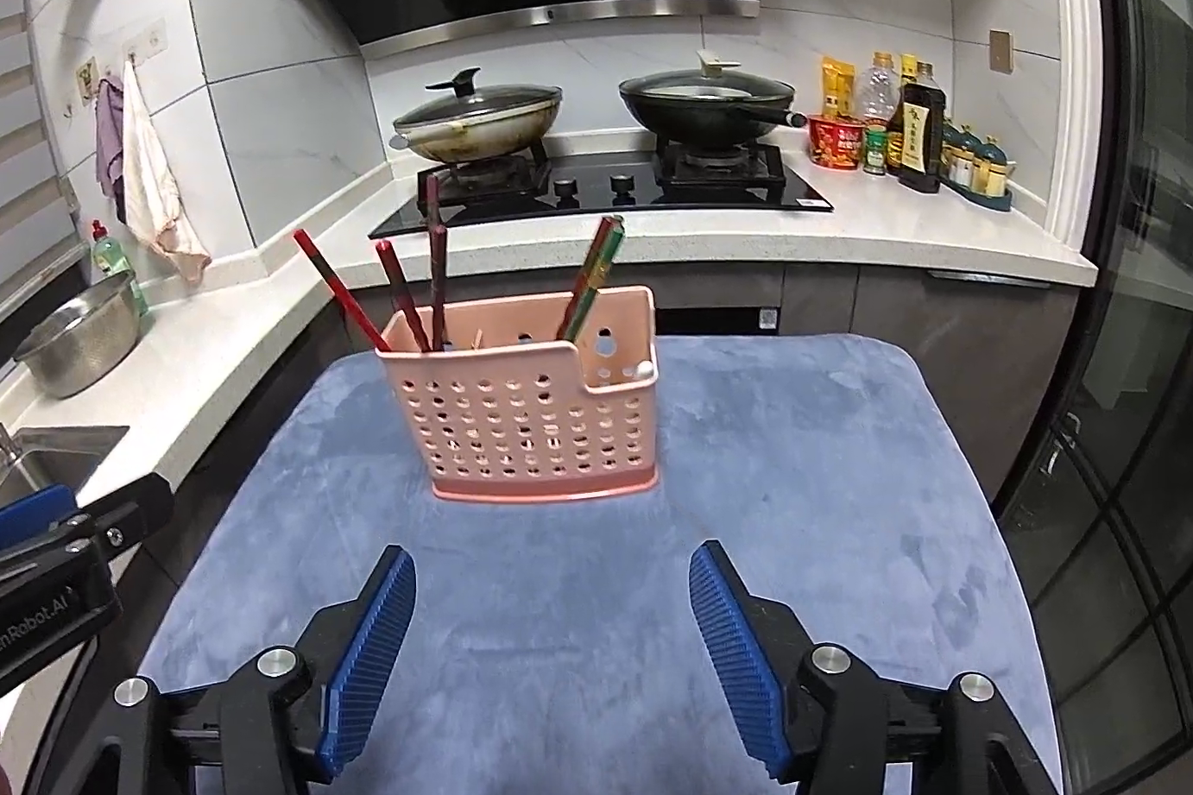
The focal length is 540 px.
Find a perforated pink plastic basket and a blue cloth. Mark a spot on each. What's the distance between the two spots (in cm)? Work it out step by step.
Perforated pink plastic basket: at (527, 416), depth: about 36.6 cm
Blue cloth: at (556, 791), depth: about 25.1 cm
Offset in the image plane: about 21.3 cm
Depth offset = 36.6 - 25.1 = 11.5 cm
Straight-line distance = sqrt(offset in the image plane^2 + depth offset^2) = sqrt(21.3^2 + 11.5^2) = 24.2 cm
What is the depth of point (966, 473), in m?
0.366
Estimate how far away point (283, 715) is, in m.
0.067
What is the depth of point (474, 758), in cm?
27.1
